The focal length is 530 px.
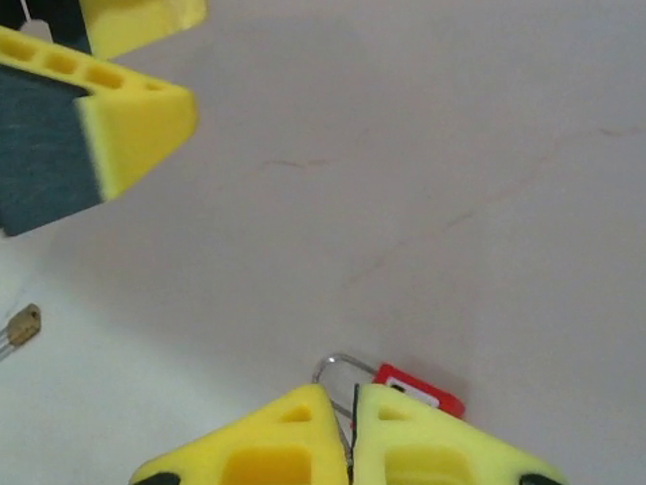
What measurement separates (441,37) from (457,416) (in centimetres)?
30.7

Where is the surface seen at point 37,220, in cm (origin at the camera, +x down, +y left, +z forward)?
(-0.7, 8.7, 16.4)

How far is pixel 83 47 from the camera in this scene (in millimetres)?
249

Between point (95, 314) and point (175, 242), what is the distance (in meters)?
0.090

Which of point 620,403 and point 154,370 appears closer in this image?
point 620,403

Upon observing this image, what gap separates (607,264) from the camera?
274mm

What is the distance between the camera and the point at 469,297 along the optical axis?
30.1 cm

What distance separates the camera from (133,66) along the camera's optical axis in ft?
2.233

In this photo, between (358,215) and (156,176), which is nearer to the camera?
(358,215)

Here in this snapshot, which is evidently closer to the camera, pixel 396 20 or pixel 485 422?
pixel 485 422

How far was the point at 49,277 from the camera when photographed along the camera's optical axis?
51.5 cm

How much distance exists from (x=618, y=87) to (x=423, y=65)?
0.150 m

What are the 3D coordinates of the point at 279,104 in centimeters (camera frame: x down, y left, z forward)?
(-12.7, 4.0, 48.7)

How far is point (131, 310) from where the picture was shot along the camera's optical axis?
0.433 m

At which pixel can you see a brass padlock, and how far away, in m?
(8,338), 0.481 m

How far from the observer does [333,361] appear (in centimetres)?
32.2

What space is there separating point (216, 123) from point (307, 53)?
111 millimetres

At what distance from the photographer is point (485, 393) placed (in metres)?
0.270
